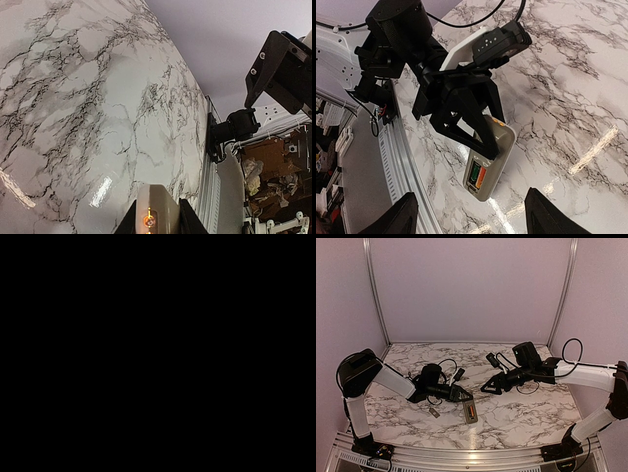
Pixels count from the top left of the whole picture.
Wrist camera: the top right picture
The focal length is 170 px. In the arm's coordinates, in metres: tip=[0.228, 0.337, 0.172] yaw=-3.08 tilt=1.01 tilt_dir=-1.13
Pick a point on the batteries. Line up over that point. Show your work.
Batteries: at (477, 174)
Going straight down, the gripper lands at: (527, 191)
Error right in the image: about -0.050 m
Error up in the image: about 0.026 m
Image right, in the arm's axes = (cos(yaw), sin(yaw)) = (cos(-3.08), sin(-3.08)) = (-0.998, -0.062)
Image up, in the arm's axes = (-sin(yaw), cos(yaw)) = (0.062, -0.998)
Move = error right * image right + error up * image up = -0.050 * (-0.998, -0.062) + 0.026 * (0.062, -0.998) = (0.052, -0.023) m
Target = tip + move = (0.228, 0.337) + (0.052, -0.023) = (0.280, 0.314) m
Distance to move = sqrt(0.052^2 + (-0.023)^2) = 0.057 m
Lined up before the move (within 0.02 m)? 0.057 >= 0.02, so no
